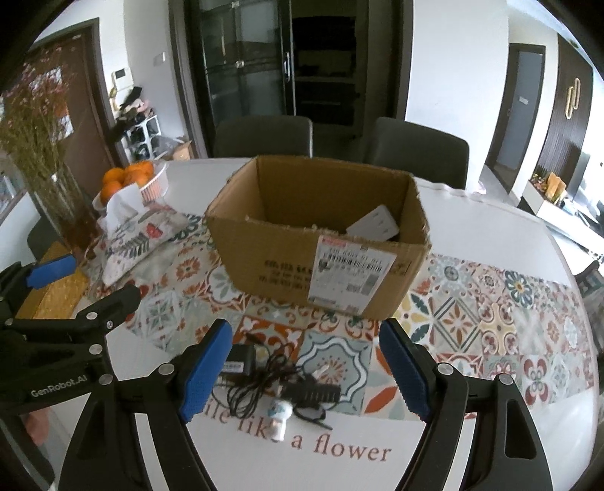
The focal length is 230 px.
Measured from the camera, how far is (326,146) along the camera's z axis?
7.259 ft

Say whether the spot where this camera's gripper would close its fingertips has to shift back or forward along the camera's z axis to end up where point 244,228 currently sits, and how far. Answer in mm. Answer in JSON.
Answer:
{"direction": "forward", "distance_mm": 100}

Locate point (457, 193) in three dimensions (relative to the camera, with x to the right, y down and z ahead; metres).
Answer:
(0.426, -0.186, 0.534)

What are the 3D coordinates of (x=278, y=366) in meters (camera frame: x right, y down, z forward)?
(-0.033, 0.129, 0.261)

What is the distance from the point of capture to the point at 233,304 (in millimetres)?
334

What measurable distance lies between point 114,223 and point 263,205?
30.9 cm

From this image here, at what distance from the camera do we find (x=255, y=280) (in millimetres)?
303

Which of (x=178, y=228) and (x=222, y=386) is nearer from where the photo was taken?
(x=222, y=386)

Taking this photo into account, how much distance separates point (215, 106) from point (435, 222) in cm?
174.0

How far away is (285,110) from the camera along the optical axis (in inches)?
53.30

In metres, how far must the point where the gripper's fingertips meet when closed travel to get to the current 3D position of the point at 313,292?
0.16

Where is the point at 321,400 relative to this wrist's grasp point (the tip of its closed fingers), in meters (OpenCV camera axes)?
(0.016, 0.114, 0.090)

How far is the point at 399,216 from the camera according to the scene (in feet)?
1.08

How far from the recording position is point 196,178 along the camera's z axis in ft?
2.01

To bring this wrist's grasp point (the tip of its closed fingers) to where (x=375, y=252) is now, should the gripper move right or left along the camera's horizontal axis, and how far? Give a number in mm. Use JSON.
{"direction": "right", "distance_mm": 63}

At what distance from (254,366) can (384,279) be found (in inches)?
7.06

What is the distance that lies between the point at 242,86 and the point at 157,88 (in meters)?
0.76

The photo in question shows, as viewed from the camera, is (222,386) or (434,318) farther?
(434,318)

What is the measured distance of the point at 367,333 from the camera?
29.8cm

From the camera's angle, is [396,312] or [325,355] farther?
[396,312]

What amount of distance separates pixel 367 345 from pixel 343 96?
168.7 centimetres

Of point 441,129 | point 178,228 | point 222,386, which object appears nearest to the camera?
point 222,386

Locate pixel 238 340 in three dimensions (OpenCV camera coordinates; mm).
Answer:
(-92, 110, 297)

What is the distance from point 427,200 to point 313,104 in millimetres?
1423

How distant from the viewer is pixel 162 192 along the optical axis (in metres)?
0.55

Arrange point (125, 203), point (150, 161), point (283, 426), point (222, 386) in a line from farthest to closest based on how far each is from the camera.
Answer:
1. point (150, 161)
2. point (125, 203)
3. point (222, 386)
4. point (283, 426)

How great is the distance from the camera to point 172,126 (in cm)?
145.6
